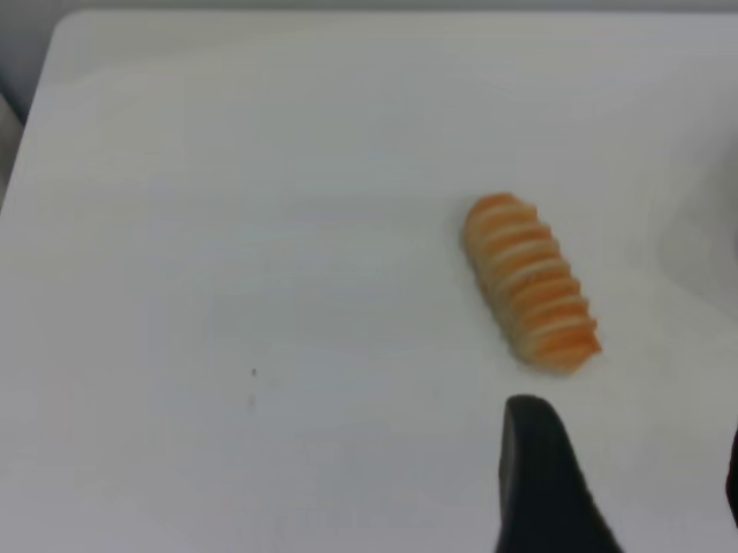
In this image, the depth of the bread at (531, 280) is roughly 0.505 metres.
Judging by eye, pixel (418, 278) is 0.545 metres from the camera.
In the real scene, the bread at (531, 280) and pixel (418, 278) are separated by 0.088 metres, point to point.
